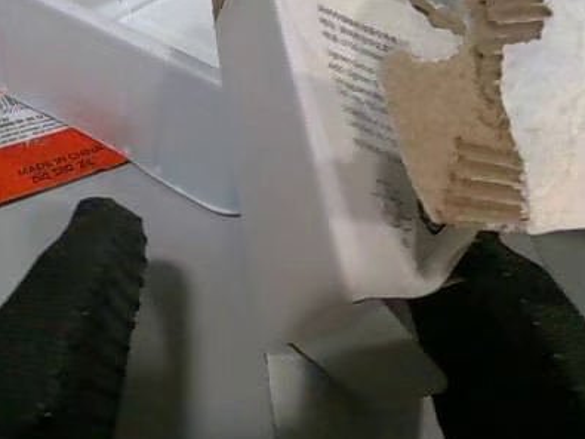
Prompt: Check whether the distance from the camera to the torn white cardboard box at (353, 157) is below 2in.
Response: No.

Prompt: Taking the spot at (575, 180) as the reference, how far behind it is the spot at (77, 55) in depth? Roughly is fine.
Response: 2in.

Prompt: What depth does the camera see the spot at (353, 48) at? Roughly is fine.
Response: 4in.

